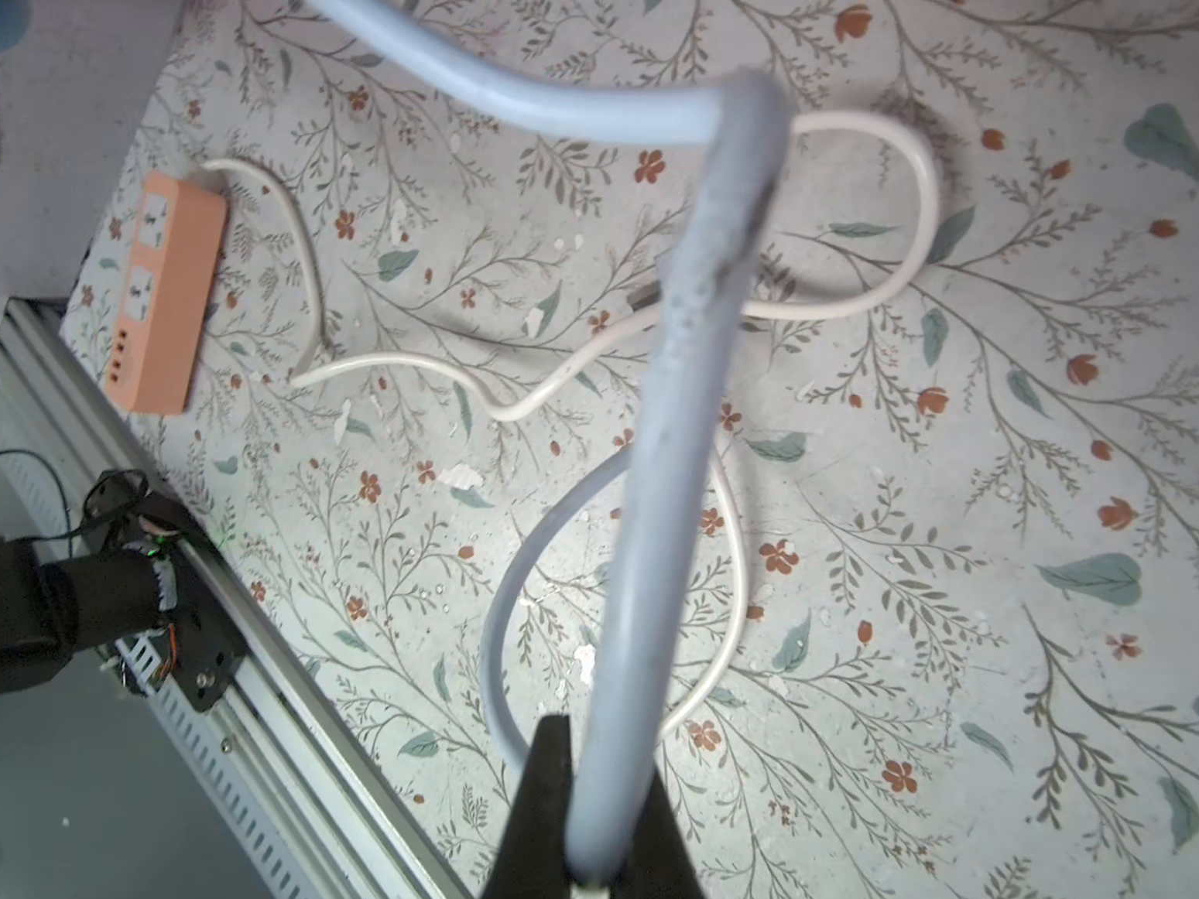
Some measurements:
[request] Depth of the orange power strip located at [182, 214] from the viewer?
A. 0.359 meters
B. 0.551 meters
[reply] A
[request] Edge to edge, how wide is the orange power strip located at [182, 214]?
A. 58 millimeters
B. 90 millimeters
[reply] A
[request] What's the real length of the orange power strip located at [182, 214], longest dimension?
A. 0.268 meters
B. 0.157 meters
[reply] B
